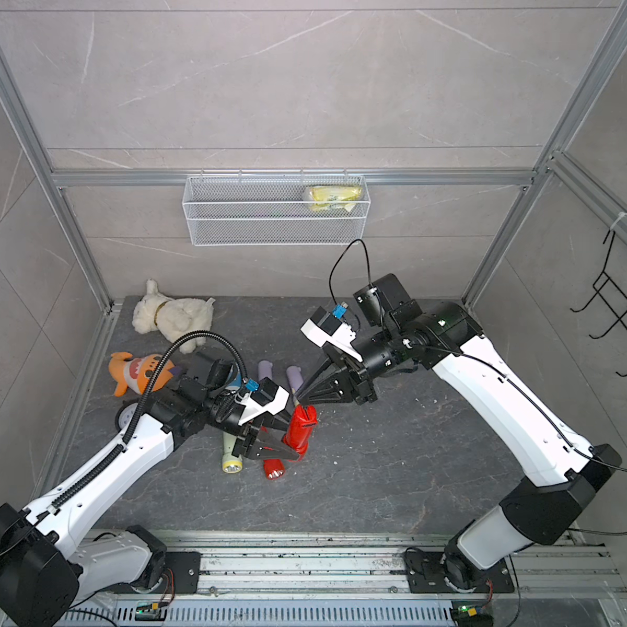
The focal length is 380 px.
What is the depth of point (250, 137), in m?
0.869
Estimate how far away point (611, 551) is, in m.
0.779
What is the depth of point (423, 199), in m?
0.996
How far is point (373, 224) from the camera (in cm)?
105.9
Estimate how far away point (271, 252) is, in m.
1.118
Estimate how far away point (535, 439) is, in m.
0.428
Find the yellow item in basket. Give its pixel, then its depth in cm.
(325, 197), 86.4 cm
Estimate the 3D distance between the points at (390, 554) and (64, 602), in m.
0.612
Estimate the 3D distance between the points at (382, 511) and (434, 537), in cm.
11.5
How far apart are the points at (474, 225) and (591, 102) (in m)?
0.337
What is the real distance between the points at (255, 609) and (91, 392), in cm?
66.1
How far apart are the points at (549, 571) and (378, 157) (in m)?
0.963
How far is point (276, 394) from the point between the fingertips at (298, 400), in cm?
3.8
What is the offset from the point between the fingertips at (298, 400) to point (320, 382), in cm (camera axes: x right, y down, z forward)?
3.0, -3.0, -2.3
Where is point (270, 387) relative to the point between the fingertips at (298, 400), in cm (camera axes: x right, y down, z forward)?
-4.2, -2.1, -1.2
